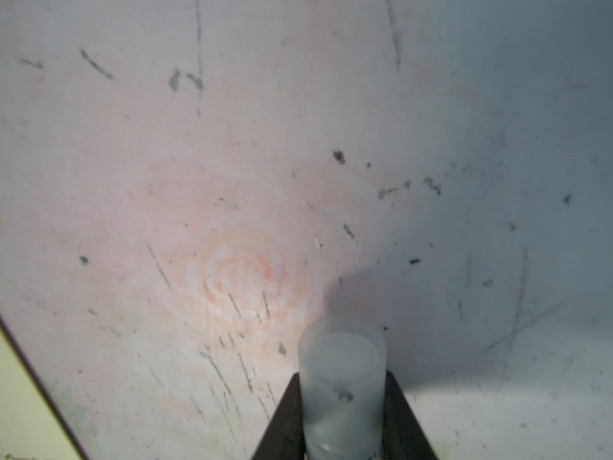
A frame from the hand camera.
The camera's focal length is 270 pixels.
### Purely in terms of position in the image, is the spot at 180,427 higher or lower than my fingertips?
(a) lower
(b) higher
(a) lower

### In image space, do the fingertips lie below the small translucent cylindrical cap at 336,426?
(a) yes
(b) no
(b) no

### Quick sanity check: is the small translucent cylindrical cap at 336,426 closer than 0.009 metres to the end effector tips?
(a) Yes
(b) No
(b) No

